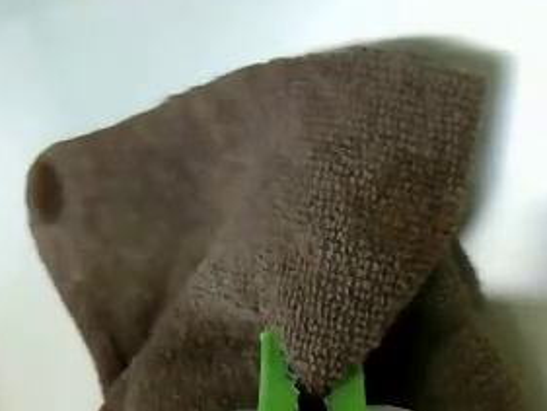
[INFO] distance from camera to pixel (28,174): 21.7 cm
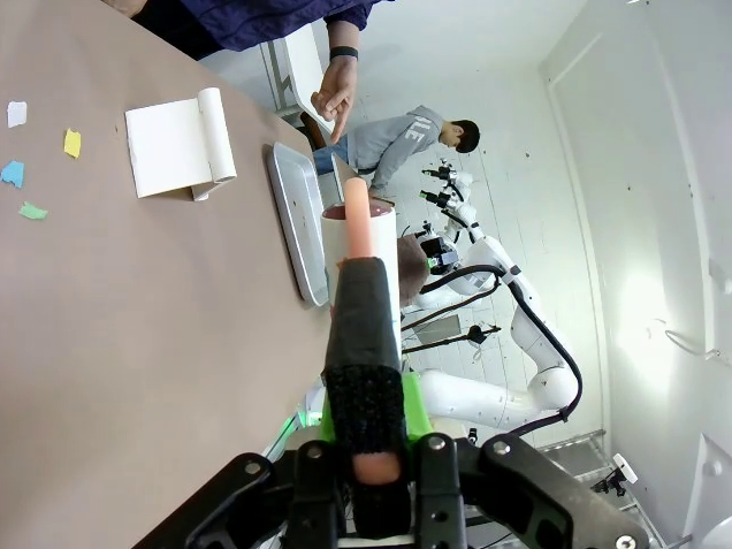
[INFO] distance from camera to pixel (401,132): 241.9 cm
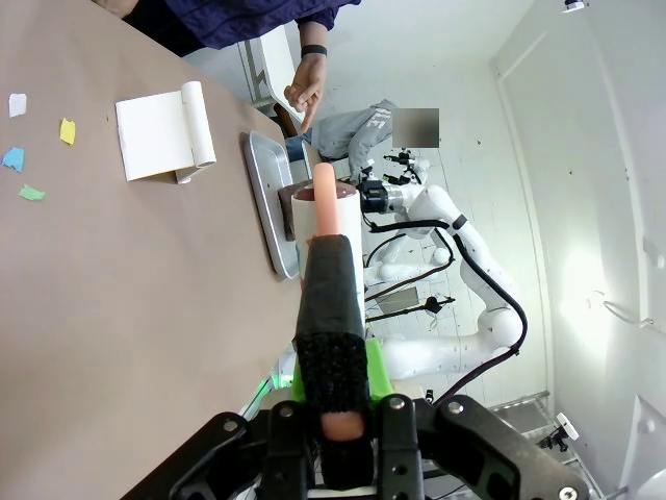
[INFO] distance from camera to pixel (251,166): 81.0 cm
